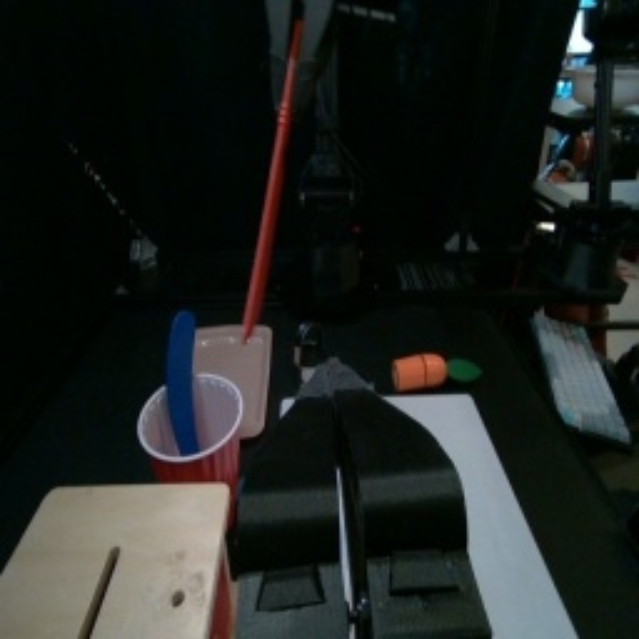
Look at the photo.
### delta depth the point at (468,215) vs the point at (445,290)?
14.8 centimetres

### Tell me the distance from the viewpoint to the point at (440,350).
58.2 centimetres

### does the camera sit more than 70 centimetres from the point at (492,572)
nope

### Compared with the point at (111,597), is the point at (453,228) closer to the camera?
nope

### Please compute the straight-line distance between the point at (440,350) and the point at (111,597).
48.1 centimetres

